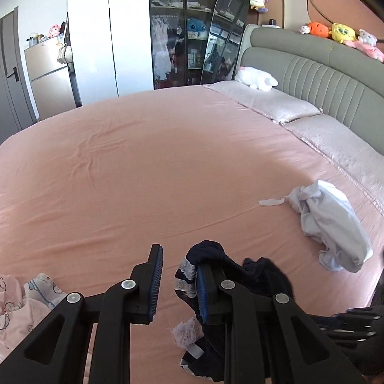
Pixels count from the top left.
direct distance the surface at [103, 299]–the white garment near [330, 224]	35.8 centimetres
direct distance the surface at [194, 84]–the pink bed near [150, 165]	205.1 centimetres
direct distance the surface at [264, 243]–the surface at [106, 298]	31.0 centimetres
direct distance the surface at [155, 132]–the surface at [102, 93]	148.8 centimetres
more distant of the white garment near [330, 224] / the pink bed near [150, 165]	the pink bed
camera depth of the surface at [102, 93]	153.9 centimetres
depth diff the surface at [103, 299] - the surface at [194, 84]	-198.1 centimetres
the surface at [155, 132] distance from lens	60.4 centimetres
